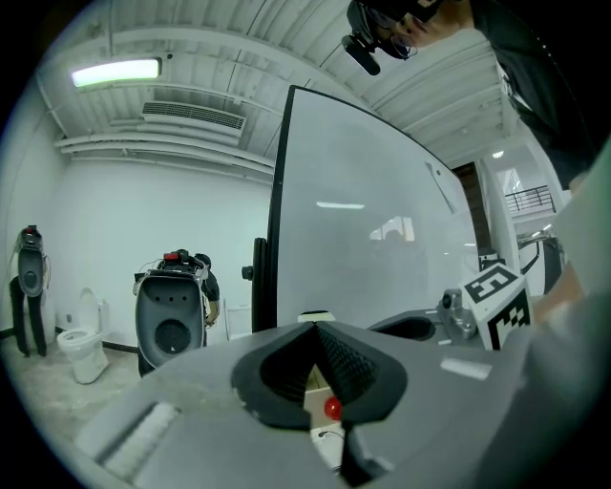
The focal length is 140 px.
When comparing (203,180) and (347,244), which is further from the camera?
(203,180)

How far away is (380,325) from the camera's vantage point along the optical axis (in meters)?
0.166

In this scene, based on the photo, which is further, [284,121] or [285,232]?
[284,121]

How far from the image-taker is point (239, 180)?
1967 millimetres

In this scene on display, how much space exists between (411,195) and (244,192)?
213.3 centimetres

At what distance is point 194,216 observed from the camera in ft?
5.498

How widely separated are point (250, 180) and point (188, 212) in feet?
3.349

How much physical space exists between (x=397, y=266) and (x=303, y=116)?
482 mm

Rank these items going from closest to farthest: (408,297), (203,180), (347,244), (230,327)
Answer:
(347,244)
(408,297)
(230,327)
(203,180)

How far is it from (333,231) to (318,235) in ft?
0.114

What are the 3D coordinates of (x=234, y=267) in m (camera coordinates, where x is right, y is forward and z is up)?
(-0.981, 1.824, -0.298)

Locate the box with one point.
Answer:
(312, 382)

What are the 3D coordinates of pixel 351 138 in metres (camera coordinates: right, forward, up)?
(0.134, 0.359, 0.318)

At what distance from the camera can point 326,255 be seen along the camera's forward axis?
0.894 ft

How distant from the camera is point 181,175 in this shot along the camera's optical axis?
1612 millimetres

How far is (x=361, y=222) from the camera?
0.310 metres

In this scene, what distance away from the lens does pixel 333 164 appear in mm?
317

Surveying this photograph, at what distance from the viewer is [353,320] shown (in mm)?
268
